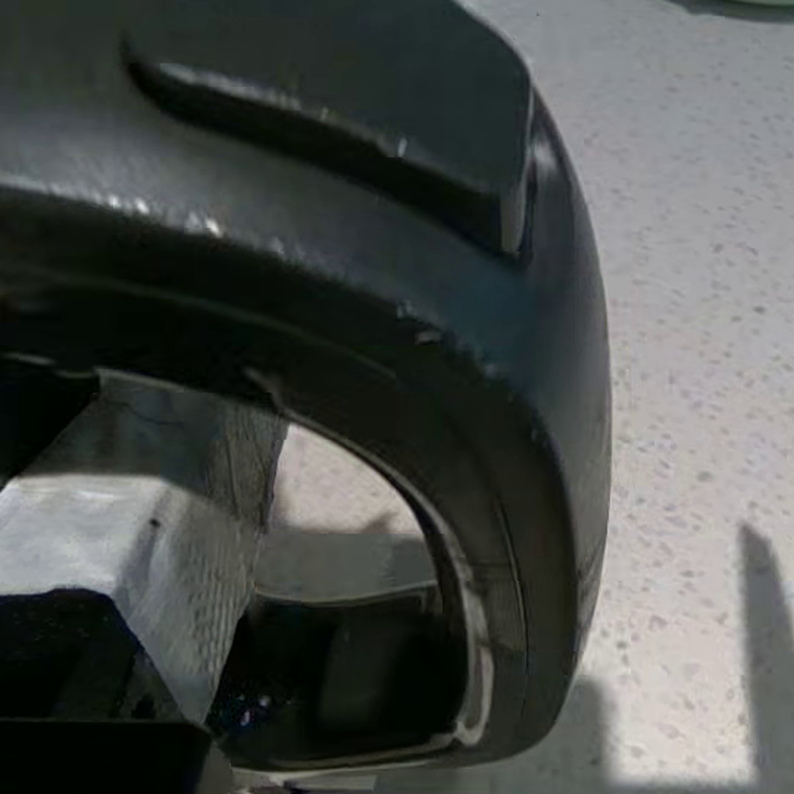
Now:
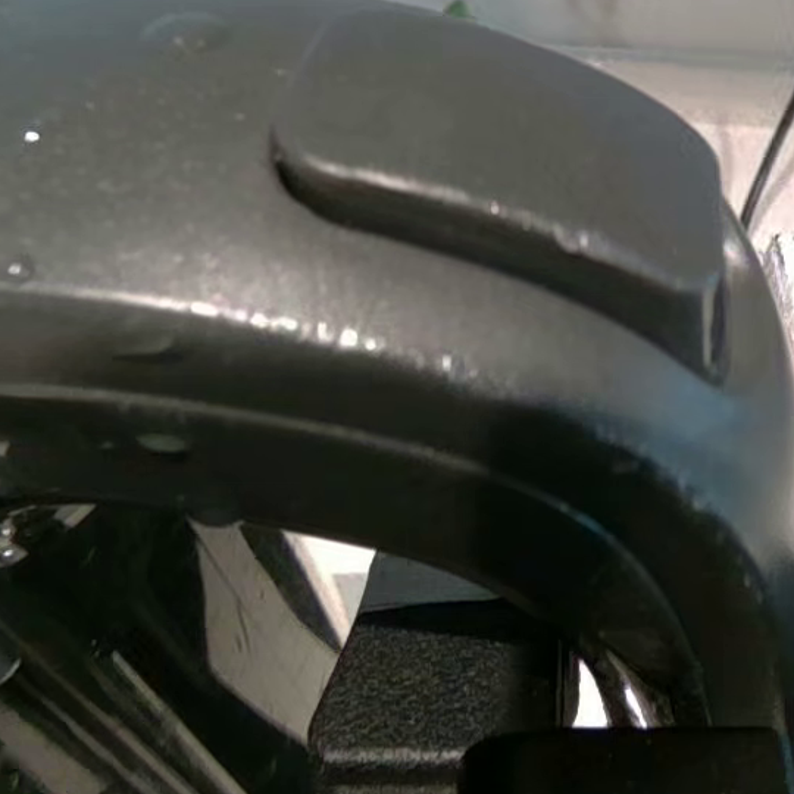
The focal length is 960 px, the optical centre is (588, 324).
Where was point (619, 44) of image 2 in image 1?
out of view
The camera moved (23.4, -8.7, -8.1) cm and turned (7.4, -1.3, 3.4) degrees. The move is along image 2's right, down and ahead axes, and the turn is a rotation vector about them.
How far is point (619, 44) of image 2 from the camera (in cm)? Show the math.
In image 1: out of view, so can't triangulate
Estimated depth ≈ 65.2 cm
